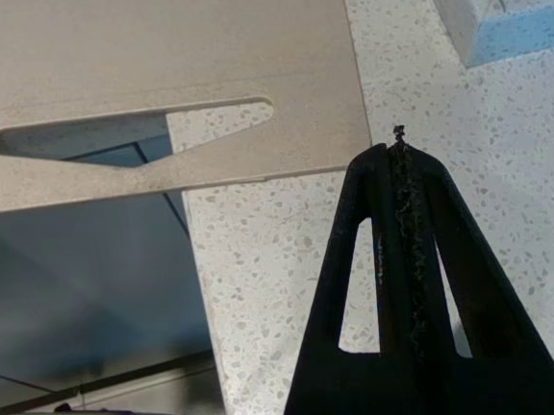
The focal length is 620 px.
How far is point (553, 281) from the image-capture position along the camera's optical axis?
11.61 inches

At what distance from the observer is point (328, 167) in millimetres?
326

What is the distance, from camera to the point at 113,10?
374 mm

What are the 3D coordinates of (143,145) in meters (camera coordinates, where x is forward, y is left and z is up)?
(0.359, 0.074, 0.035)

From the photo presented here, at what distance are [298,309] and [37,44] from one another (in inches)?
8.53

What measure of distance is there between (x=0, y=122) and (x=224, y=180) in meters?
0.129

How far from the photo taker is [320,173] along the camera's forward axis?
32.8 cm

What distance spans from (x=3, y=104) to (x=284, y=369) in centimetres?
21.3

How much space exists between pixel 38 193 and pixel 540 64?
284mm

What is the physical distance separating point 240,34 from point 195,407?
0.941m

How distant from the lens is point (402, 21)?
14.15 inches

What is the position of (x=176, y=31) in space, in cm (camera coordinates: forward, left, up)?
(36.6, 5.8, 10.3)

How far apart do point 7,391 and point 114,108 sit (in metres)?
0.792

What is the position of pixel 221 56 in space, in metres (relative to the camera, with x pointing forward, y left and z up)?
(0.357, 0.031, 0.086)

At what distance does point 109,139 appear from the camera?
0.355 m

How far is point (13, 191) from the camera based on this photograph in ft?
1.103

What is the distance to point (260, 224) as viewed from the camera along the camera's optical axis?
31.9 centimetres

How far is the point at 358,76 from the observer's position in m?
0.346
